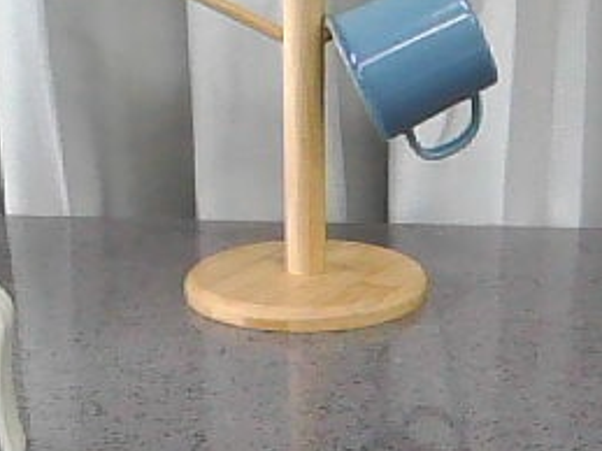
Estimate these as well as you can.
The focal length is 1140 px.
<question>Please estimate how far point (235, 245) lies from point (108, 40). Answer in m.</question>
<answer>0.178 meters</answer>
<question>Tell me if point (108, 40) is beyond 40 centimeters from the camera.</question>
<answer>yep</answer>
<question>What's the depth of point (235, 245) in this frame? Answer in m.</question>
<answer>0.716 meters</answer>
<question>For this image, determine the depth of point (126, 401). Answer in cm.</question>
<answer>48.8 centimeters</answer>
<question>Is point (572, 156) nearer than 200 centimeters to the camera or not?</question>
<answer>yep</answer>
